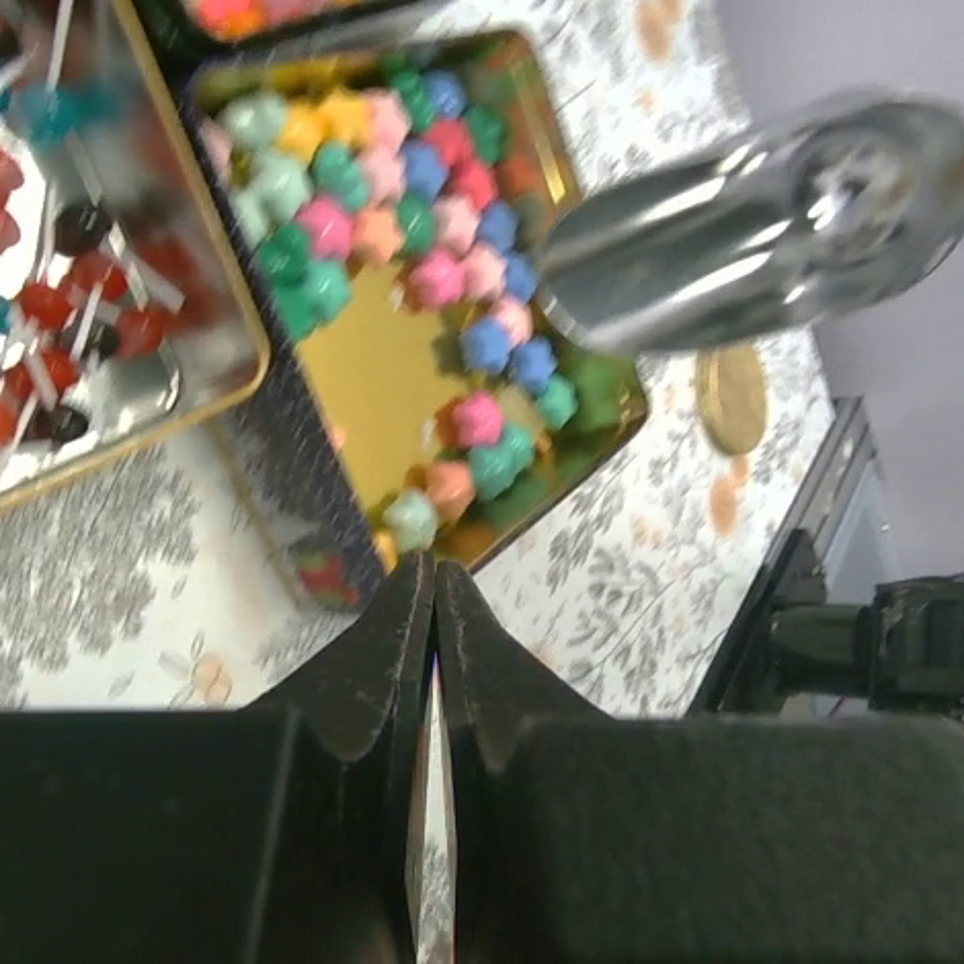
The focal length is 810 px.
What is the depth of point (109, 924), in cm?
2.9
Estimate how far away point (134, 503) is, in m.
0.240
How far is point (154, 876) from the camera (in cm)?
3.0
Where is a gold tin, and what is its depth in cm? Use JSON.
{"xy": [208, 368], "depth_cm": 23.8}
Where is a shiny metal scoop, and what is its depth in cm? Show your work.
Position in the image: (811, 216)
Edges: (731, 139), (803, 324)
Span in the image = sqrt((803 - 731)^2 + (324 - 139)^2) = 199 px
Real span: about 5.0 cm
Distance = focal length * real span / span in the image = 810 * 5.0 / 199 = 20.4 cm
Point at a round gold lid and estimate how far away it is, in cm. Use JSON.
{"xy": [729, 374], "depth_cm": 51.7}
